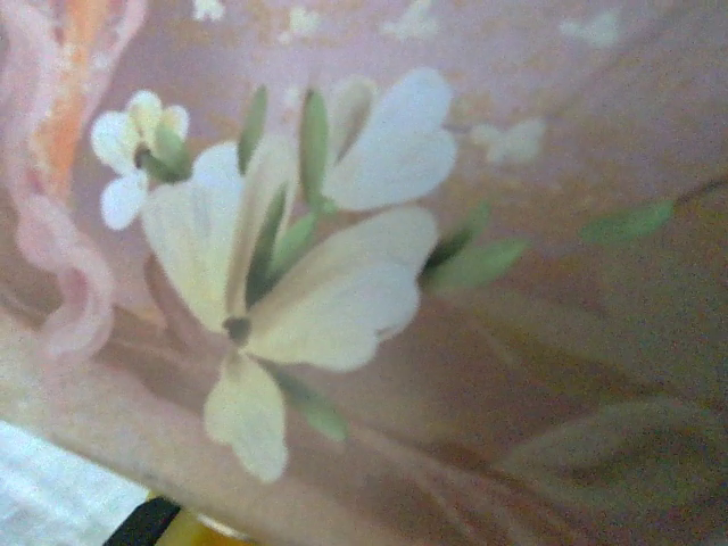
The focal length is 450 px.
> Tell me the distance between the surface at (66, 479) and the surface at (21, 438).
~1.6 inches
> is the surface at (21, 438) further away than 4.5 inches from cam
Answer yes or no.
yes
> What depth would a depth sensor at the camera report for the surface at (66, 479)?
~10.2 inches
